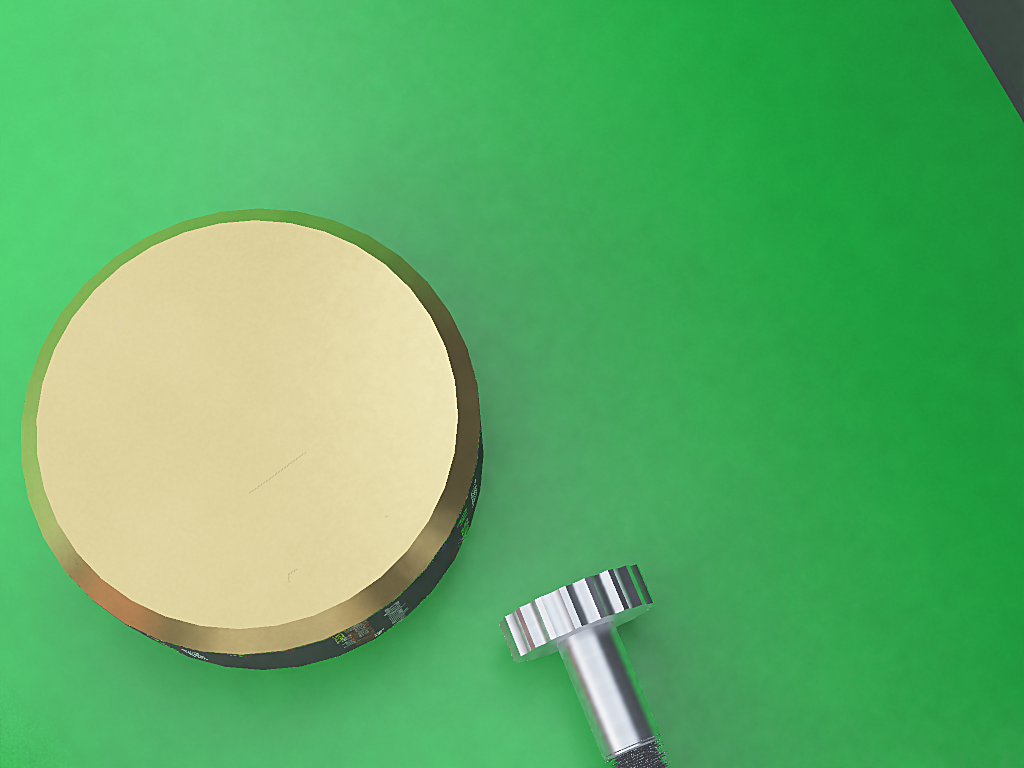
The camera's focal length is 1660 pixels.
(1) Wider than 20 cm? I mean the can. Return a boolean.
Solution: false
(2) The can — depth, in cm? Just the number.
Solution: 30.2
